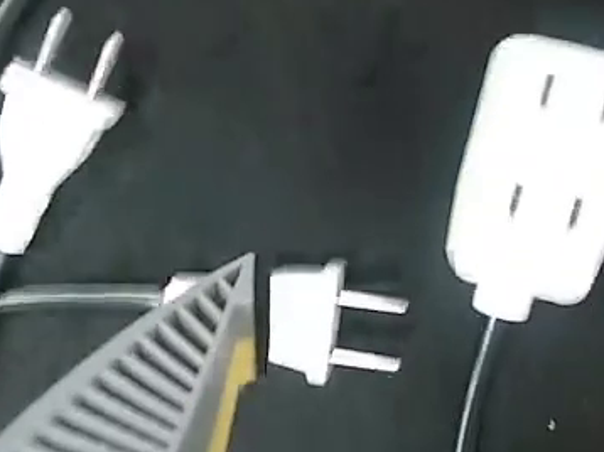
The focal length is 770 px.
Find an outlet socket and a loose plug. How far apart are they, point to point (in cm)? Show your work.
Outlet socket: at (555, 161), depth ≈ 14.5 cm
Loose plug: at (318, 326), depth ≈ 16.2 cm
Gap in the image plane ≈ 5.7 cm
Depth gap = 16.2 − 14.5 = 1.7 cm
Total distance = √(gap in the image plane² + depth gap²) = √(5.7² + 1.7²) = 5.9 cm
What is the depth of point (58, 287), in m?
0.173
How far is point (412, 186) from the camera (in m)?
0.167
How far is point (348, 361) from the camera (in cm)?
16.9
